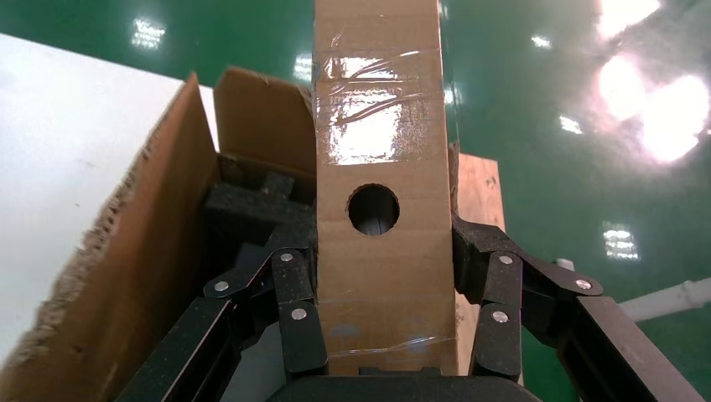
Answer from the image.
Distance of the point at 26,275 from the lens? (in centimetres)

44.3 centimetres

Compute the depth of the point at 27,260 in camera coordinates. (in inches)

17.7 inches

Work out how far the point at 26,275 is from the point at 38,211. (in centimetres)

8.7 centimetres

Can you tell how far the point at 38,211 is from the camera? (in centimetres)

47.8 centimetres

